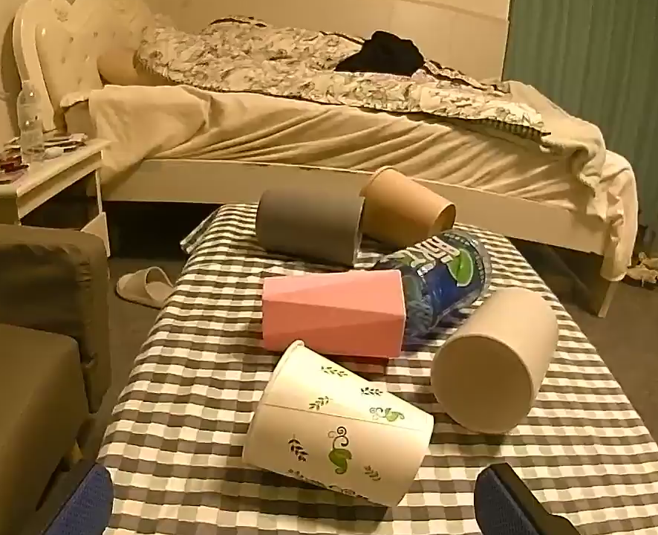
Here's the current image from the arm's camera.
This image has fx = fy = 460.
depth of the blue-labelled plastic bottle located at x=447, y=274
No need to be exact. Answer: About 34 centimetres
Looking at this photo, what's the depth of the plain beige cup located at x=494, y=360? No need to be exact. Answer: About 25 centimetres
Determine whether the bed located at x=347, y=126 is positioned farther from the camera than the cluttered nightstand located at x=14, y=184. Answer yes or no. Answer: Yes
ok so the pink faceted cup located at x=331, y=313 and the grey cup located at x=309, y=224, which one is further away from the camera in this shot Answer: The grey cup
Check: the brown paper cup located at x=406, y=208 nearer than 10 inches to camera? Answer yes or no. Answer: No
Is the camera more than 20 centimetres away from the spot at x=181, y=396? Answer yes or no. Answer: Yes
